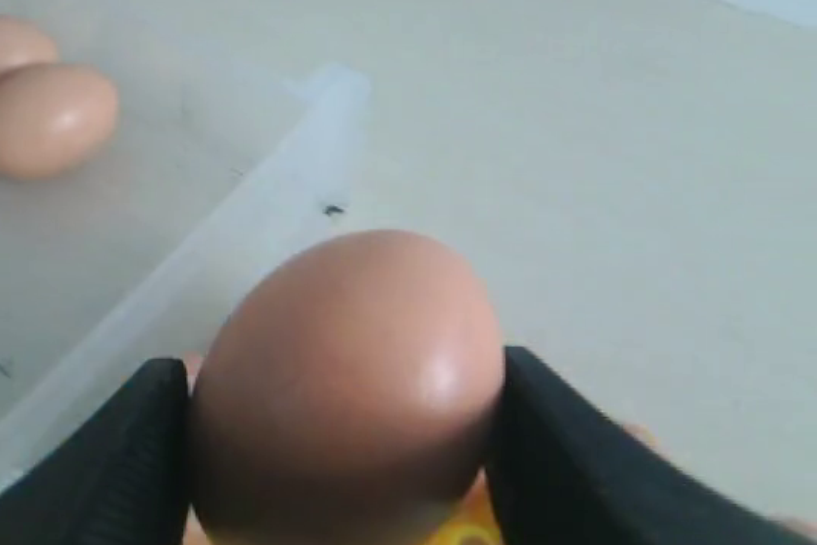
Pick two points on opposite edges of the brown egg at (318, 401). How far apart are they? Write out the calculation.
Physical span ~ 3.9 cm
Edge pixels: (202, 367), (483, 450)
Apparent span = sqrt((483 - 202)**2 + (450 - 367)**2) = 293 px
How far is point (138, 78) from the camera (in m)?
0.327
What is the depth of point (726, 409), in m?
0.279
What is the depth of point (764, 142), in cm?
37.3
